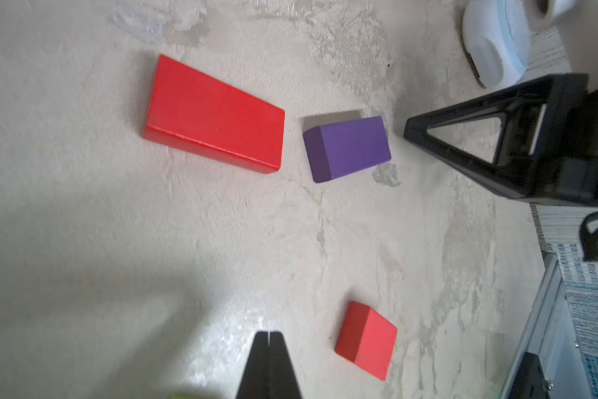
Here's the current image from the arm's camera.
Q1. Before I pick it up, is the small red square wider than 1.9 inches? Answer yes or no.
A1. no

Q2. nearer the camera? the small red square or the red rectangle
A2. the red rectangle

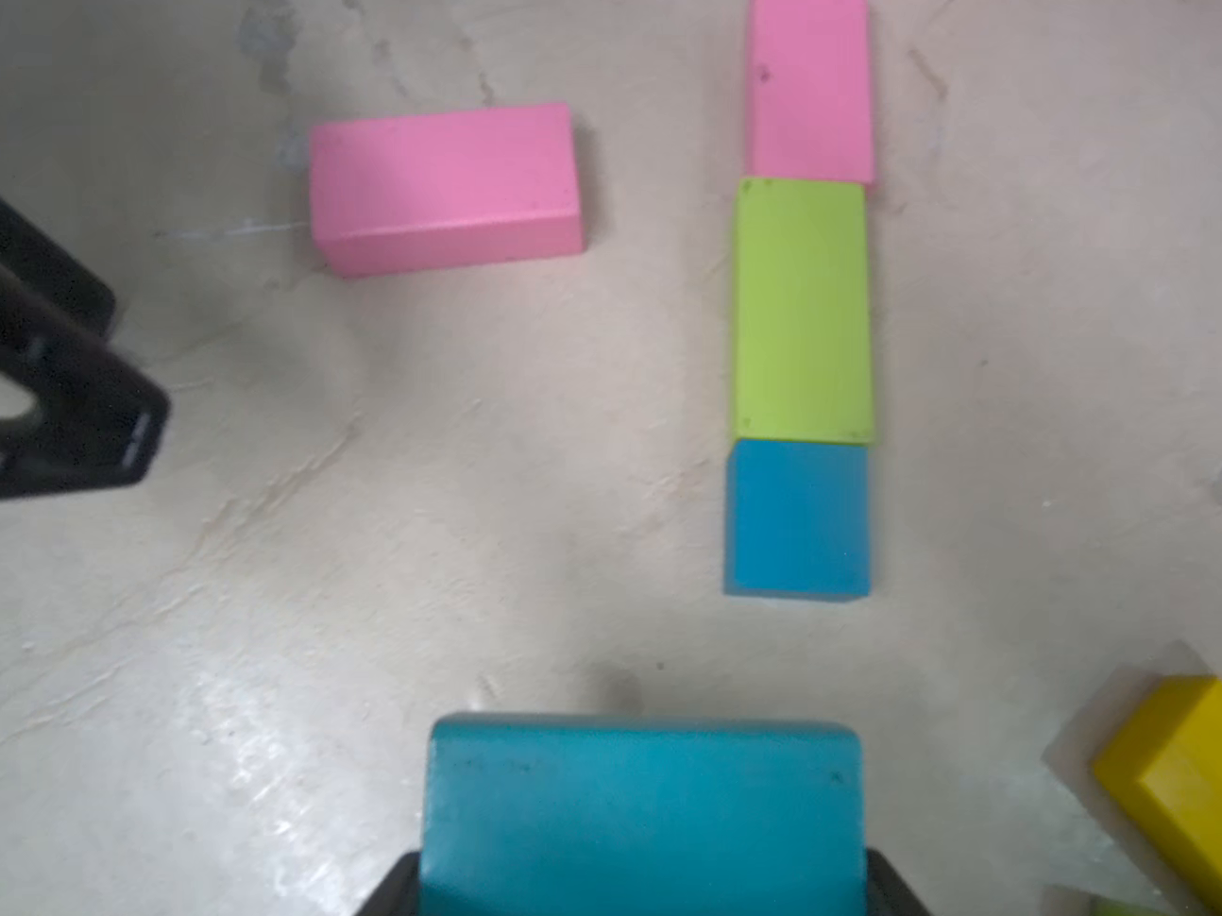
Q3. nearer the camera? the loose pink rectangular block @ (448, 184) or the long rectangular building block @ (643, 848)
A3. the long rectangular building block

